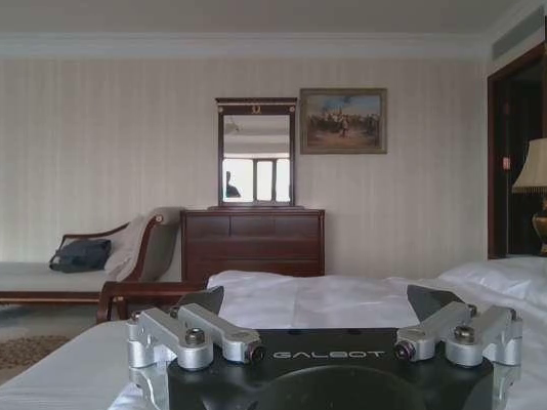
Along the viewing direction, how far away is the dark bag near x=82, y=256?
~312.9 cm.

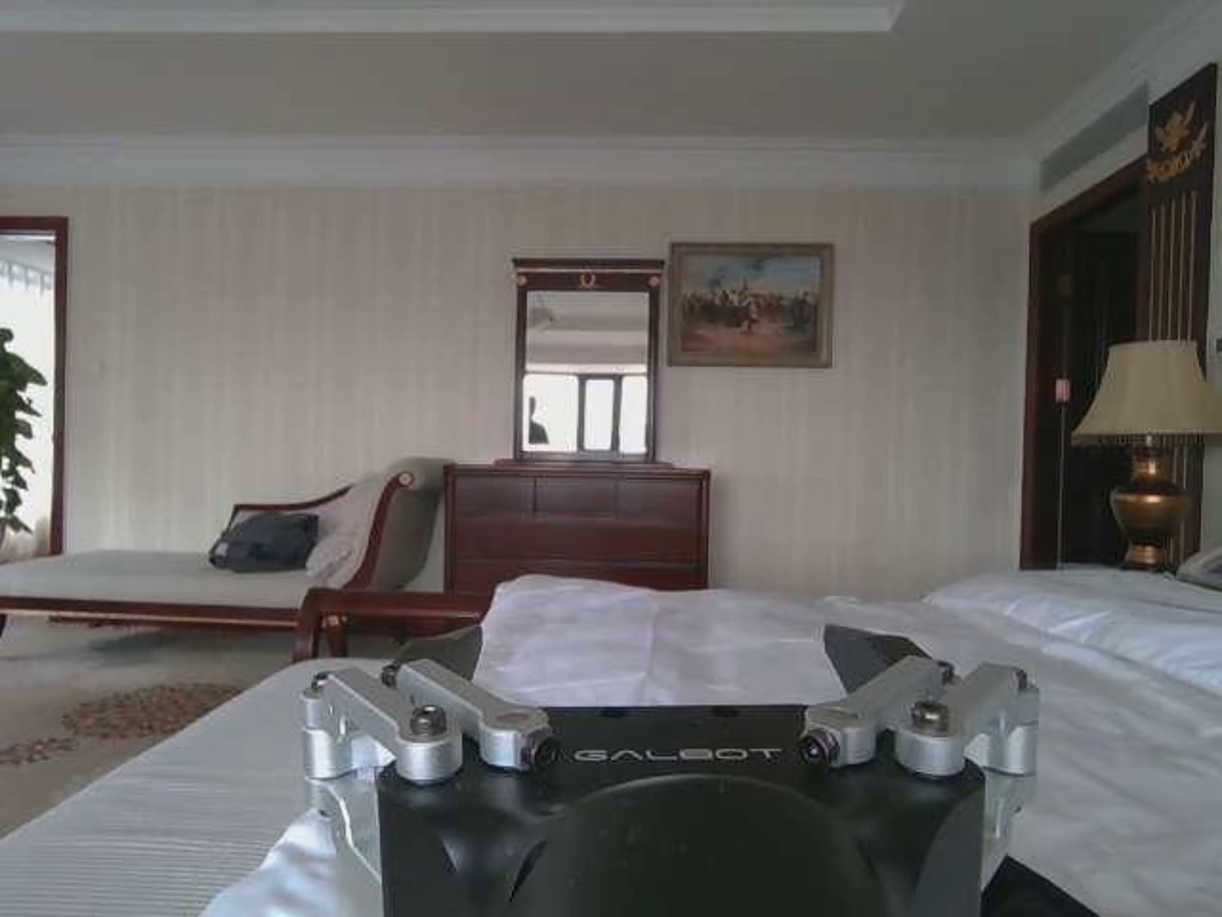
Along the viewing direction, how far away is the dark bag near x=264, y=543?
~323.0 cm.

